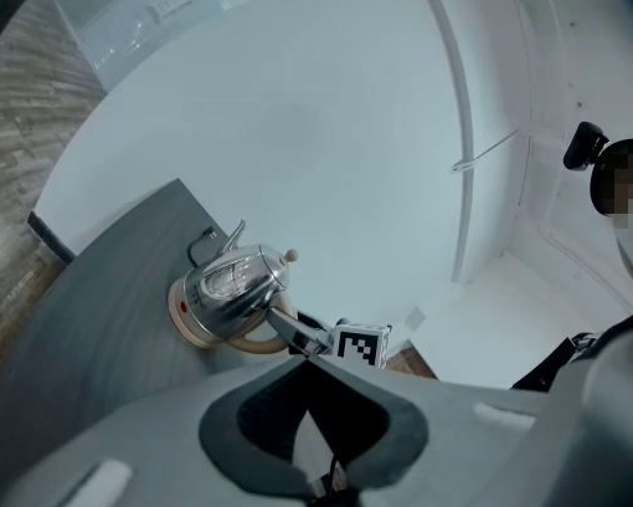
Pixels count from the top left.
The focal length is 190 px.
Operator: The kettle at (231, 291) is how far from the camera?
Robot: Along the camera's viewing axis, the kettle at (231, 291) is 11.2 in out.
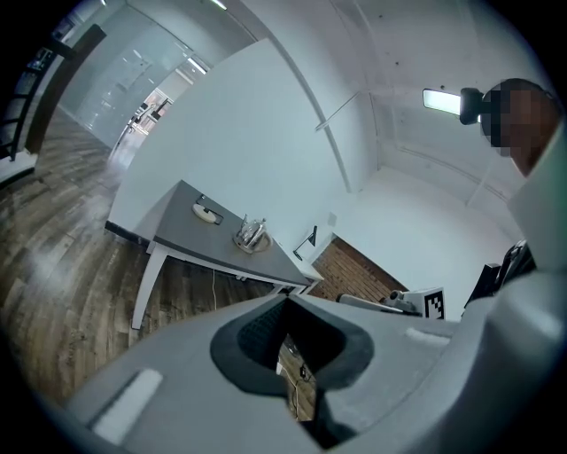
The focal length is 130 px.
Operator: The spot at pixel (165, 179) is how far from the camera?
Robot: Along the camera's viewing axis, the spot at pixel (165, 179) is 30.8 in out.
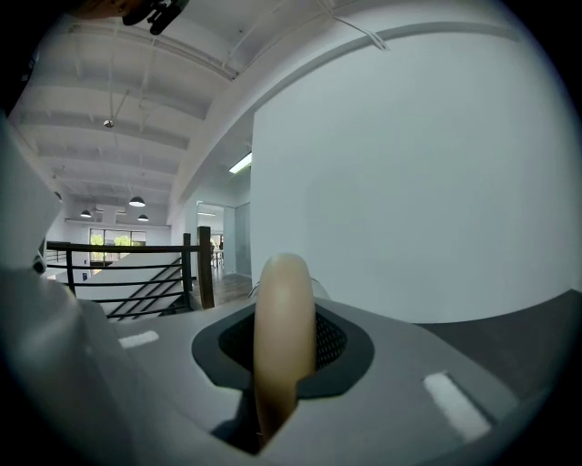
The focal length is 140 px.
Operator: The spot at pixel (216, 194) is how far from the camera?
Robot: Along the camera's viewing axis, the spot at pixel (216, 194) is 159.3 in out.
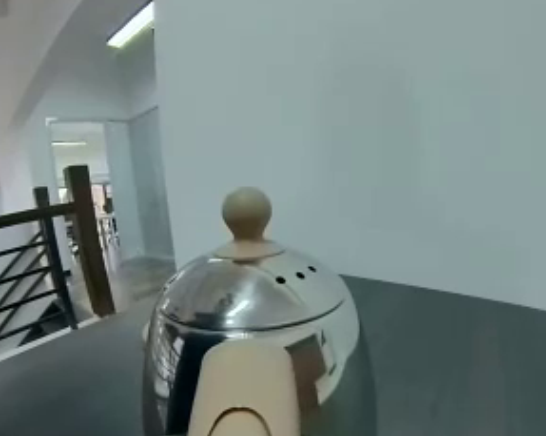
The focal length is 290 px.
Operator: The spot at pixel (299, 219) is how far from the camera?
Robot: Along the camera's viewing axis, the spot at pixel (299, 219) is 30.1 in out.
